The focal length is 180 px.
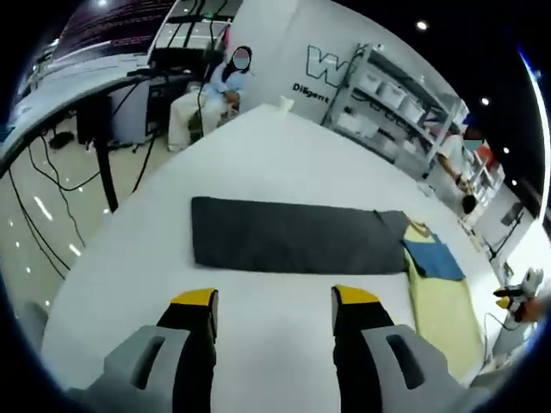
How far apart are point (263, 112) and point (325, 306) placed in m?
0.73

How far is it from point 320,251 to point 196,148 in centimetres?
25.9

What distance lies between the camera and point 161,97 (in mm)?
1314

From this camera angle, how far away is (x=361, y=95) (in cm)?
205.9

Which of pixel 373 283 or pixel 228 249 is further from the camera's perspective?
pixel 373 283

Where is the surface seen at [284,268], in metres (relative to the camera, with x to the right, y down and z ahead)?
(0.005, 0.061, 0.170)

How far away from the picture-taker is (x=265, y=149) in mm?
376

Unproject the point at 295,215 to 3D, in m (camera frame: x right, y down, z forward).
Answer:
(0.022, 0.012, 0.241)

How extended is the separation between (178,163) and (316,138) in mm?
509

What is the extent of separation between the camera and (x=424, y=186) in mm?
862

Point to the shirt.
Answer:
(439, 292)

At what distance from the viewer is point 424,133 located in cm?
170.7

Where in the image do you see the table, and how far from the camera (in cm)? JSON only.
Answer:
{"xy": [258, 155], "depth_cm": 34.2}

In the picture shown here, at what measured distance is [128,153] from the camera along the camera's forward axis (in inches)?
50.61

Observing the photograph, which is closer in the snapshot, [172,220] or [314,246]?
[172,220]

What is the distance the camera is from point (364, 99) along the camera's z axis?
211.4 centimetres

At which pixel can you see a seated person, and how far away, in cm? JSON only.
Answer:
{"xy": [215, 95], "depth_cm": 144.9}

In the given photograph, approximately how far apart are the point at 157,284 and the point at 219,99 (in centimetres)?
176.4

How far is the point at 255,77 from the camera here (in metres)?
2.01

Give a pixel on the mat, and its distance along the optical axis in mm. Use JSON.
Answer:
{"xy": [293, 246], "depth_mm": 197}
